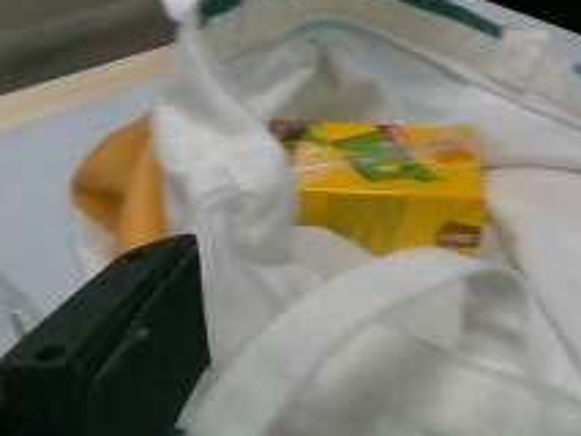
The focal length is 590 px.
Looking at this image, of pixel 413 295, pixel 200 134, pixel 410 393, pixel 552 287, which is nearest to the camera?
pixel 413 295

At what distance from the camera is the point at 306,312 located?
160 millimetres

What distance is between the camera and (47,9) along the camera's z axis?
60.07 inches

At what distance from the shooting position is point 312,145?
11.43 inches

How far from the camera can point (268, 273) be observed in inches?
7.62

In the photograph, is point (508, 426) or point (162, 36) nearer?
point (508, 426)

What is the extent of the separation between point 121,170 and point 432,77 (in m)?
0.180

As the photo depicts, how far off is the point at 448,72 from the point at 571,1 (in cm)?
69.6

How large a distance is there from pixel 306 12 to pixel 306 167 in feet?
0.262

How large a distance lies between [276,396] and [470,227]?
0.151m

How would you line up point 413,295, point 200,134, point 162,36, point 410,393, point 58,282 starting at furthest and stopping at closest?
point 162,36
point 58,282
point 200,134
point 410,393
point 413,295

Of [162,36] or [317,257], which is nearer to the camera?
[317,257]

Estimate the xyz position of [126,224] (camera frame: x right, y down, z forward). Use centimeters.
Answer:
(-5.5, 0.2, 21.2)

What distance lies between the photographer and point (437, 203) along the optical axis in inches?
10.26

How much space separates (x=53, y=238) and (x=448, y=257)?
0.696 feet

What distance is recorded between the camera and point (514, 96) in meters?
0.330

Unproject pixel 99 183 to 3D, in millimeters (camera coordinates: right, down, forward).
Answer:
(-82, -15, 274)

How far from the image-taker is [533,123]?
0.322 metres

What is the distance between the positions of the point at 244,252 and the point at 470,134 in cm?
16.9

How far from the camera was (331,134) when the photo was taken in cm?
30.0

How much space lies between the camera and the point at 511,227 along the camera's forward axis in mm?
278

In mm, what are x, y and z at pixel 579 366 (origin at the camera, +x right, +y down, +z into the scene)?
(105, 54, 200)
